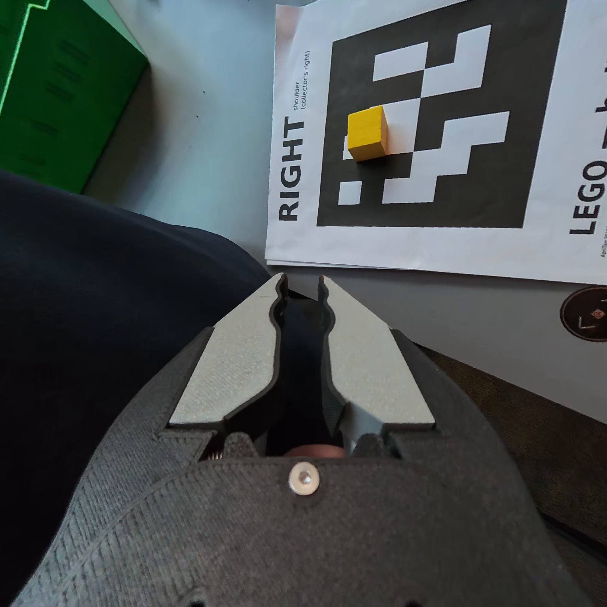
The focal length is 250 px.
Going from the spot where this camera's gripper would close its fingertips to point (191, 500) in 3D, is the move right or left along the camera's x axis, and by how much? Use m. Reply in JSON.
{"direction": "left", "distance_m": 0.020}

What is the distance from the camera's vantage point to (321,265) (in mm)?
234

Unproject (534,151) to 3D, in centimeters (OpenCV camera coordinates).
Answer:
(15.1, -9.9, 16.6)

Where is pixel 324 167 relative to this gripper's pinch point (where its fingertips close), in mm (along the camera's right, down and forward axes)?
(19, -108, 75)

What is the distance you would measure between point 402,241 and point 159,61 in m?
0.363

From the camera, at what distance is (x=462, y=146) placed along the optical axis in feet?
0.600

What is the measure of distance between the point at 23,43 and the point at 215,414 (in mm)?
405

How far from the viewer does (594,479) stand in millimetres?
677

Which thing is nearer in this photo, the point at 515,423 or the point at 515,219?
the point at 515,219

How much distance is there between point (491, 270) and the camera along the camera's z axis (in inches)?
7.10

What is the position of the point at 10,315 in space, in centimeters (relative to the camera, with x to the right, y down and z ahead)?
(-14.1, 0.6, 12.3)

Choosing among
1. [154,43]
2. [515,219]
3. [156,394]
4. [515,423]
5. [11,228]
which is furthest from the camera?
[515,423]

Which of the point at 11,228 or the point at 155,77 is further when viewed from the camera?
the point at 155,77

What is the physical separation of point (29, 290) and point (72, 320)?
0.024 metres

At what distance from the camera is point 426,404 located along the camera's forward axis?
68 millimetres

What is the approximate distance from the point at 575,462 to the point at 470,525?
40.91 inches

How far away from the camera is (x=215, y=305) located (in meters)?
0.176

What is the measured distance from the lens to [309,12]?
220 mm

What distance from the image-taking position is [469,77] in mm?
178

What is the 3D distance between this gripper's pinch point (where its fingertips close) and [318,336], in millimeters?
80

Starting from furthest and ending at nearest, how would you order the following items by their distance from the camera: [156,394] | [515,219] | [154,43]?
1. [154,43]
2. [515,219]
3. [156,394]

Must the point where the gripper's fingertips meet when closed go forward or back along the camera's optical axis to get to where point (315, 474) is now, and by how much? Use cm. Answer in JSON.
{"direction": "back", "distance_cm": 10.2}

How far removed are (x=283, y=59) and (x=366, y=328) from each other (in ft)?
0.902

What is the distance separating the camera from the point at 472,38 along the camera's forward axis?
17.5 centimetres

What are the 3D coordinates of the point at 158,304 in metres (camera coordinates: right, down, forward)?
(-0.086, 0.000, 0.152)

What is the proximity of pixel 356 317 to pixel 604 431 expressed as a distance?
1.006 meters

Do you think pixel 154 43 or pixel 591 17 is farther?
pixel 154 43
